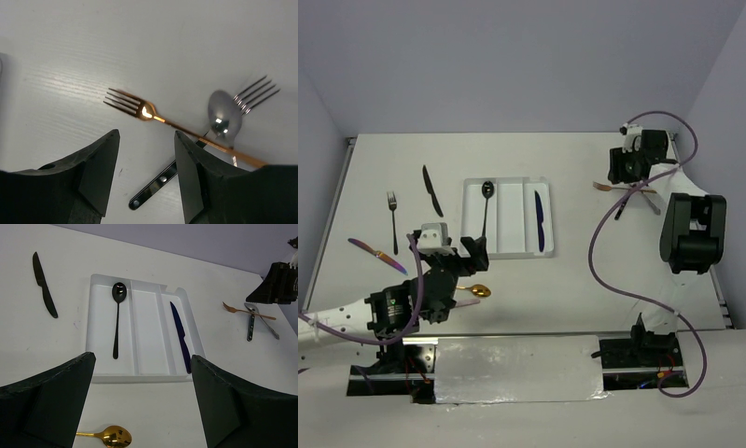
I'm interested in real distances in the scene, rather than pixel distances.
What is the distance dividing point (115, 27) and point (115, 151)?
14.9cm

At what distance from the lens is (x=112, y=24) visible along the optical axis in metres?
0.213

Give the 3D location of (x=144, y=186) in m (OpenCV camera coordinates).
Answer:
(-0.011, 0.093, 0.226)

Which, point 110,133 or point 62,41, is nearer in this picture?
point 110,133

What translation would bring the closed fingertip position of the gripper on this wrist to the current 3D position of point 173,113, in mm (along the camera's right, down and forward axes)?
(30, -16, 67)

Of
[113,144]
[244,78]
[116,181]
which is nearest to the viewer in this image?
[113,144]

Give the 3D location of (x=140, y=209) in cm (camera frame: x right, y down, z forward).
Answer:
(-1.6, 12.4, 22.9)

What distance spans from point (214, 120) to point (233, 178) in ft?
0.579

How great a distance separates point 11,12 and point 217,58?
0.835ft

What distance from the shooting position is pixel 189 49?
8.22 inches

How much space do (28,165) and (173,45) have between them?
23.8 centimetres

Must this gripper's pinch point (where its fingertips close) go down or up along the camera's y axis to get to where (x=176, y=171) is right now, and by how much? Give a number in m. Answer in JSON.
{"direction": "down", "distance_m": 0.052}

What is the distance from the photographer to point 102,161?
4.08 inches

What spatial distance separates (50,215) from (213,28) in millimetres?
218

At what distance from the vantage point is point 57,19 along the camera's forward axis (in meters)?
0.218

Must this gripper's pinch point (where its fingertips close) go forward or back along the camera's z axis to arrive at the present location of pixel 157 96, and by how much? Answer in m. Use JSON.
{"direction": "forward", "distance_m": 0.067}

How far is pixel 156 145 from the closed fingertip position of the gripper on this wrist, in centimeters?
7.6

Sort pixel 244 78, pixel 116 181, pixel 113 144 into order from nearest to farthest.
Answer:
pixel 113 144, pixel 244 78, pixel 116 181

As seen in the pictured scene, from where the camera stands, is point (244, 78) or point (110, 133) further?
point (244, 78)

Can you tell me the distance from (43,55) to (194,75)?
18.6cm

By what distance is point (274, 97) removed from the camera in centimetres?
20.6

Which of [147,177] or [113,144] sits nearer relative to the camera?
[113,144]

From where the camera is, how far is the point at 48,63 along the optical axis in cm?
22.3

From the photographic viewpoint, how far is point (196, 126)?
21.5 cm

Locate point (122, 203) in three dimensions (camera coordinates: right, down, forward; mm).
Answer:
(-39, 118, 230)

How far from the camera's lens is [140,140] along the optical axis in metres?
0.222

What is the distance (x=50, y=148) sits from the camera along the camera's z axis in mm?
232
